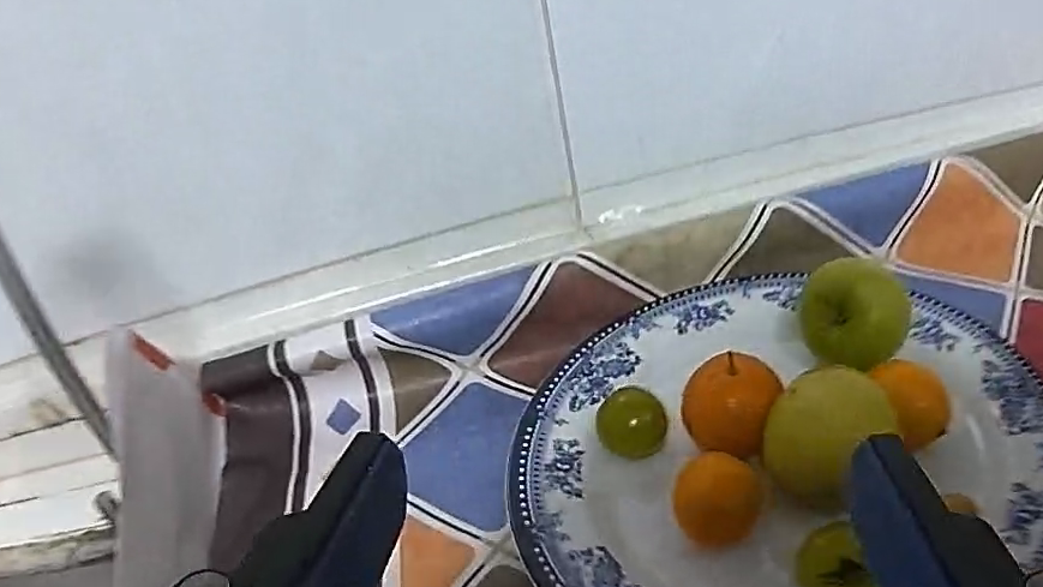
<question>To grasp the orange near [718, 499], what opening width is needed?</question>
<answer>3.2 cm</answer>
<question>How much is the distance from the orange near [718, 499] to the green apple near [858, 310]?</question>
<answer>10.2 cm</answer>
<question>Please report the distance between the lens and the orange near [718, 499].</question>
<answer>23.5 cm</answer>
